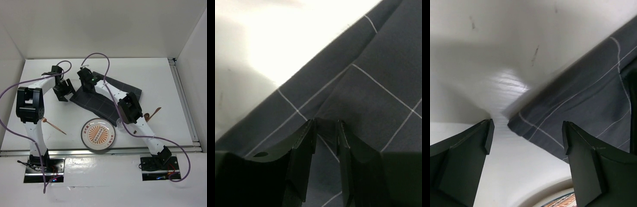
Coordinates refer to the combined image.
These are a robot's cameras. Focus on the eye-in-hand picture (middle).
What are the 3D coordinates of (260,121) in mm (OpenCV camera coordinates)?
(-54, 17, 165)

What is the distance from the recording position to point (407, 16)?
13.3cm

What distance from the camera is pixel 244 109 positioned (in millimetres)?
169

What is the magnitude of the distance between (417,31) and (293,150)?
13.5cm

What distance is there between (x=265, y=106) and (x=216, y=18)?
92mm

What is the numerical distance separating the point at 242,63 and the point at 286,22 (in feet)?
0.18

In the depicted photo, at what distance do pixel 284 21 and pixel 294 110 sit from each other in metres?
0.08

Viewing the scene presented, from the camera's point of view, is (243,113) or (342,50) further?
(243,113)

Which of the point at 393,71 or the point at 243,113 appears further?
the point at 243,113

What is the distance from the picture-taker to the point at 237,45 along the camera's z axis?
16.1cm

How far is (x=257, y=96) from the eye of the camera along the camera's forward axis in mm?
165

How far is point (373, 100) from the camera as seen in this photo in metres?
0.15

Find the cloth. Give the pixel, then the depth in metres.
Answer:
[406, 73], 0.140 metres

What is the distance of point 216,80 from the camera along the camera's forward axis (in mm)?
169

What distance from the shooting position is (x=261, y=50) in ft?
0.52

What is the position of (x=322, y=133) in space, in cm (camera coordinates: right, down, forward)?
(0.4, 2.8, 15.7)

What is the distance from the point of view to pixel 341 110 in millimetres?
152
